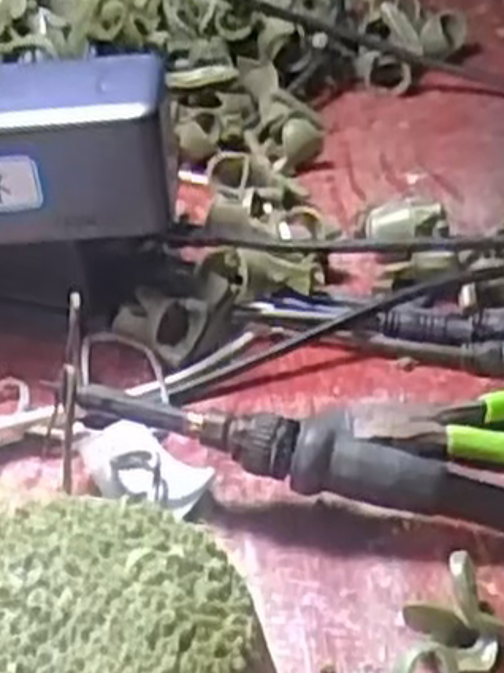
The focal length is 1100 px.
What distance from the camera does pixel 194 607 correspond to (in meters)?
0.267

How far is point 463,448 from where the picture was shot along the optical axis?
0.368m

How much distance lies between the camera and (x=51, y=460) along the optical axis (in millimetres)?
382

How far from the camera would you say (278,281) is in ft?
1.450

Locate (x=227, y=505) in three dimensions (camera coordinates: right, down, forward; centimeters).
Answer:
(-0.8, 5.6, 36.1)

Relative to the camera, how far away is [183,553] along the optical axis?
0.280 metres

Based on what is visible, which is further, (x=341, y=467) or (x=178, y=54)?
(x=178, y=54)

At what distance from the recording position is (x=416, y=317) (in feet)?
1.368

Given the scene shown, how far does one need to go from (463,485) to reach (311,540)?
51 millimetres

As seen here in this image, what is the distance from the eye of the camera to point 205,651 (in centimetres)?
25.5

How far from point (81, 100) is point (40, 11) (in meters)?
0.199

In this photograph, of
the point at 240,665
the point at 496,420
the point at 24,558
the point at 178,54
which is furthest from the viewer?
the point at 178,54

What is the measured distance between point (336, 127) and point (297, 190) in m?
0.082

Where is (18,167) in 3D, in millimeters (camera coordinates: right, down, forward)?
(-81, -58, 386)

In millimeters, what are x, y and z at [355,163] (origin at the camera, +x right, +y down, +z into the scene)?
(51, -83, 553)

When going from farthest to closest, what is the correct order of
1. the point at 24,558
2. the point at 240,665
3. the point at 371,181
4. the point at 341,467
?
1. the point at 371,181
2. the point at 341,467
3. the point at 24,558
4. the point at 240,665

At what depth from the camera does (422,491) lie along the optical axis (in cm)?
33.2

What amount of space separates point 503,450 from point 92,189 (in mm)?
167

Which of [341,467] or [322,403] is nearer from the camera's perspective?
[341,467]

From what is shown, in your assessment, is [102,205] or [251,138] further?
[251,138]

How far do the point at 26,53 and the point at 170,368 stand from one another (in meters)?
0.201

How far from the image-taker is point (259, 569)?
336mm
